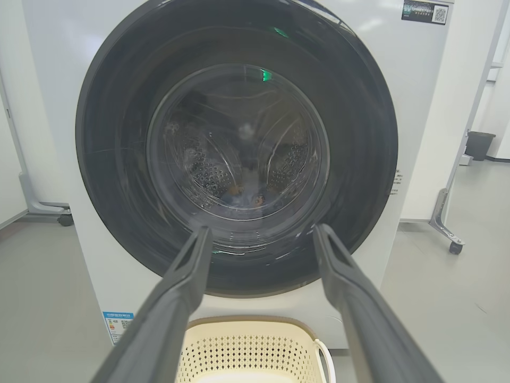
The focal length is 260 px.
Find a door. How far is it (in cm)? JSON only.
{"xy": [236, 159], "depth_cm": 43.0}
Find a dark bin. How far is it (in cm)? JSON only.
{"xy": [478, 144], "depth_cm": 236.8}
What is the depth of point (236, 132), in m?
0.41
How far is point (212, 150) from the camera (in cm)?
42.5
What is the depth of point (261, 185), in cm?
44.4
